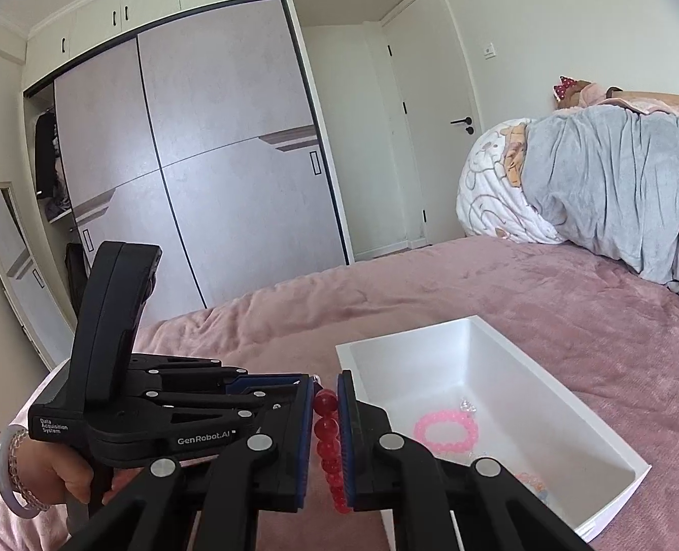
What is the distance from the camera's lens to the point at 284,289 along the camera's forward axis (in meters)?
0.672

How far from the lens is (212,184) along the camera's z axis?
1588 millimetres

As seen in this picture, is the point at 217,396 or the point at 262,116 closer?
the point at 217,396

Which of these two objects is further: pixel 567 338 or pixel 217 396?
pixel 567 338

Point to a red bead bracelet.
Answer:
[330,446]

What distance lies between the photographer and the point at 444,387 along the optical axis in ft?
1.259

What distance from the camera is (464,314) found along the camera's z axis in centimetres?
51.9

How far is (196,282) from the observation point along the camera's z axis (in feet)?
5.599

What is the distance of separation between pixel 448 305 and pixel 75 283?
2054 millimetres

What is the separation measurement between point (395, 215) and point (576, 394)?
2.445 m

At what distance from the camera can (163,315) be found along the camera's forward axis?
1.693m

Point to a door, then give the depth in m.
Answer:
(434, 117), 2.017 m

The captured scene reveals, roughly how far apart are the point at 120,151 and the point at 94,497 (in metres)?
1.877

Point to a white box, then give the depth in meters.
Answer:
(547,420), 0.212 meters

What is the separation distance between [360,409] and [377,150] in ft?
8.425

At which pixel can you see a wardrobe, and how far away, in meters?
[185, 168], 1.514 meters

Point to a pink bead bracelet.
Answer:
(446, 431)

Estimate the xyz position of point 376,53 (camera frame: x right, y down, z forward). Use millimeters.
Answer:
(327, -1881, 2135)

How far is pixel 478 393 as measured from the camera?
13.69 inches

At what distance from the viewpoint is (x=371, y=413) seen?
9.3 cm

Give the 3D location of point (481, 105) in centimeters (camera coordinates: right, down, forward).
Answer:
(85.3, -103.5, 153.4)

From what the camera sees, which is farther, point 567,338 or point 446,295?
point 446,295
